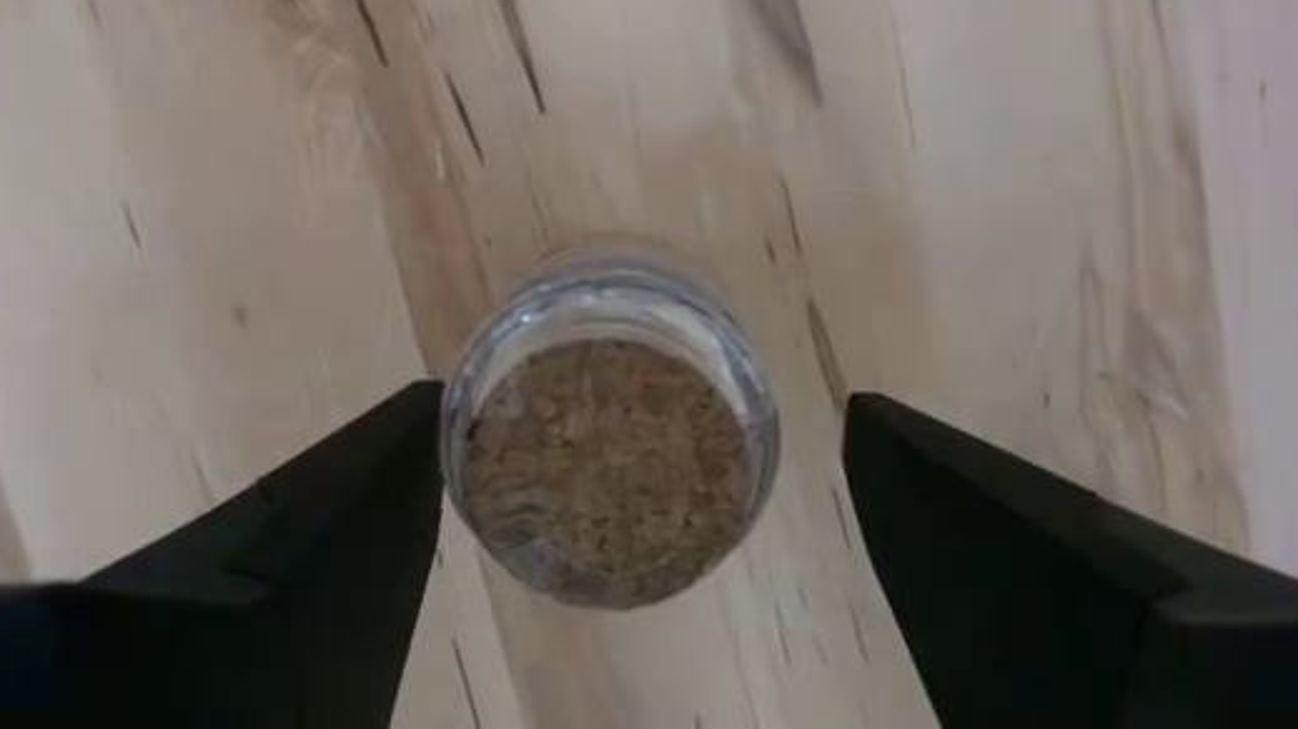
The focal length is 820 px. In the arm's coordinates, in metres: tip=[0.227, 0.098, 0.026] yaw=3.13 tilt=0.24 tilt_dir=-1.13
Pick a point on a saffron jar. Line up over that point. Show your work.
Saffron jar: pixel (610, 424)
Going straight down, the gripper lands at: (653, 423)
Gap right in the image ~ -0.005 m
Gap up in the image ~ 0.006 m
Image right, in the arm's axes = (cos(yaw), sin(yaw)) = (cos(3.13), sin(3.13)) = (-1.000, 0.012)
Image up, in the arm's axes = (-sin(yaw), cos(yaw)) = (-0.012, -1.000)
Move = gap right * image right + gap up * image up = -0.005 * (-1.000, 0.012) + 0.006 * (-0.012, -1.000) = (0.005, -0.006) m
Goal = tip + move = (0.227, 0.098) + (0.005, -0.006) = (0.232, 0.092) m
Distance to move = sqrt(0.005**2 + (-0.006)**2) = 0.008 m
Lined up before moving (within 0.02 m)? 0.008 < 0.02, so yes
